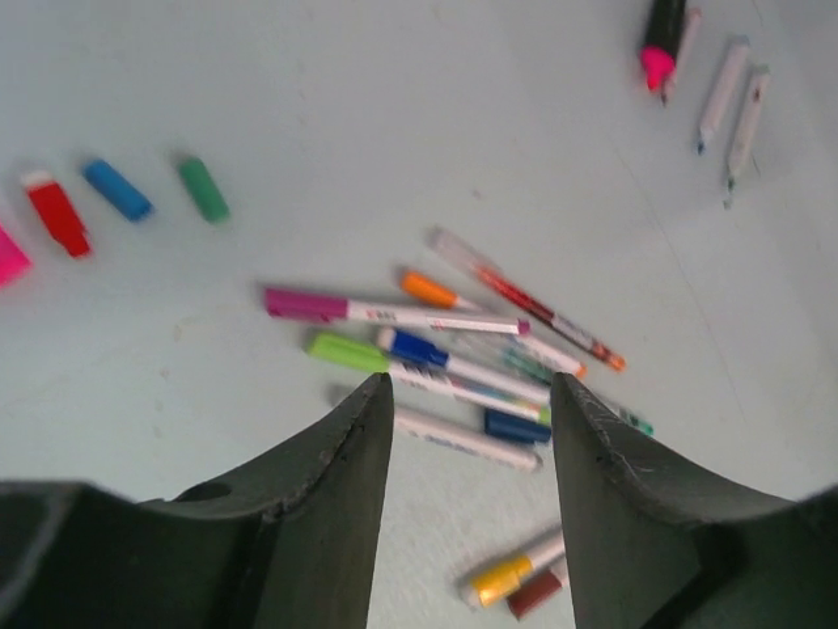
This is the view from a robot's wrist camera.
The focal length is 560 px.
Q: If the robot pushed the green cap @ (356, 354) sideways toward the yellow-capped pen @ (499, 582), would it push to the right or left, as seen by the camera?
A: Right
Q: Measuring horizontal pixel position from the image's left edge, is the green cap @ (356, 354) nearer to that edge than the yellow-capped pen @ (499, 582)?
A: Yes
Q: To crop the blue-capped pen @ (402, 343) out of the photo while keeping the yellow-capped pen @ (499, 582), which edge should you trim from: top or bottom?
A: Top
